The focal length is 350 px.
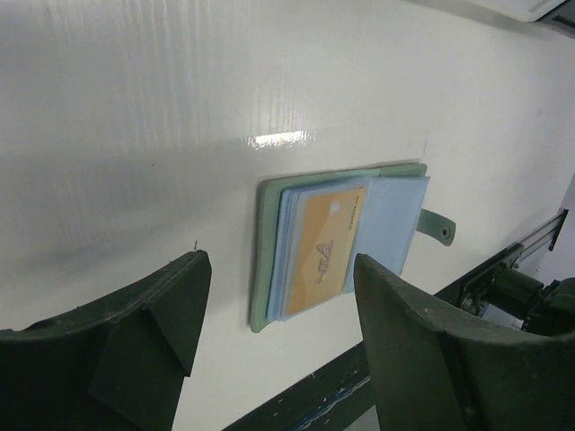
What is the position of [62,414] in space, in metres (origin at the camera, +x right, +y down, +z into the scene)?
(-0.040, 0.034, 0.061)

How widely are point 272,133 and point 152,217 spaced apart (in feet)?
0.24

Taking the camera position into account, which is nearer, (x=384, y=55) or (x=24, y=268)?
(x=24, y=268)

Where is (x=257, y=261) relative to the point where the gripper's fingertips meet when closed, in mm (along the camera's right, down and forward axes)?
(-16, 10, 63)

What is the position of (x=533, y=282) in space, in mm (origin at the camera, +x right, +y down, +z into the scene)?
(339, 89, 488)

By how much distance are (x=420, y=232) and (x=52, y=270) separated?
29.2 centimetres

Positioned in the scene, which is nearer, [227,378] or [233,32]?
[233,32]

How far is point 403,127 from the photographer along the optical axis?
0.25 m

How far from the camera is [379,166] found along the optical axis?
254 mm

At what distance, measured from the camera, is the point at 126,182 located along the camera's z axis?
148mm

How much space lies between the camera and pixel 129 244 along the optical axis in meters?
0.16

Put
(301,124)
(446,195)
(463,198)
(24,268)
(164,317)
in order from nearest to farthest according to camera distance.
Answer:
(164,317) < (24,268) < (301,124) < (446,195) < (463,198)

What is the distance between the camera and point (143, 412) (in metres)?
0.09

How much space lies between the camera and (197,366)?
0.22m

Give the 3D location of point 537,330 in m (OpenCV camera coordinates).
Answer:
(0.324, 0.147, 0.458)

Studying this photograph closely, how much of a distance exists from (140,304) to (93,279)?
85mm

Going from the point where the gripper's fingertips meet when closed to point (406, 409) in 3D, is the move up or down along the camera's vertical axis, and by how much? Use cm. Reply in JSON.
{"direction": "down", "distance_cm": 2.8}

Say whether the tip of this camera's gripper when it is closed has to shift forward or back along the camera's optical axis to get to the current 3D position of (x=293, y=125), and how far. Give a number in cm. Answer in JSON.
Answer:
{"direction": "forward", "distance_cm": 4.1}

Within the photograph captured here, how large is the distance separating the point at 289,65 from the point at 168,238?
0.10 metres

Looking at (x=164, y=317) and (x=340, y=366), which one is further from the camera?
(x=340, y=366)

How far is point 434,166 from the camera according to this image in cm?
30.2

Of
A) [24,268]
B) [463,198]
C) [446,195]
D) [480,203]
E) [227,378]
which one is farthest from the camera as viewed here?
[480,203]

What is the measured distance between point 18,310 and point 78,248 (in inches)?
1.30

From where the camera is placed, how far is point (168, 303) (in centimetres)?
10.1

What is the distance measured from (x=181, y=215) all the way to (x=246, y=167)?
1.63 inches

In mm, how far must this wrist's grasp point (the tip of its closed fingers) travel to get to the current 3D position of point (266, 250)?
60

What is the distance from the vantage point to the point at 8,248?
0.13 meters
